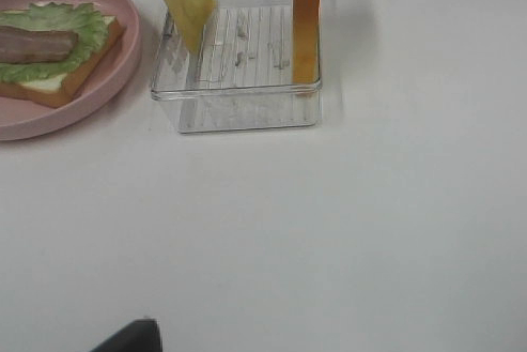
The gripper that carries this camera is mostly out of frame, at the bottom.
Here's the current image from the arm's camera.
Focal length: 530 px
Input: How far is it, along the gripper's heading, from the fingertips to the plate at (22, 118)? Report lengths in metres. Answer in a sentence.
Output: Along the gripper's pointing direction, the plate at (22, 118) lies ahead of the fingertips by 0.353 metres.
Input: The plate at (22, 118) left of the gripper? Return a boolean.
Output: true
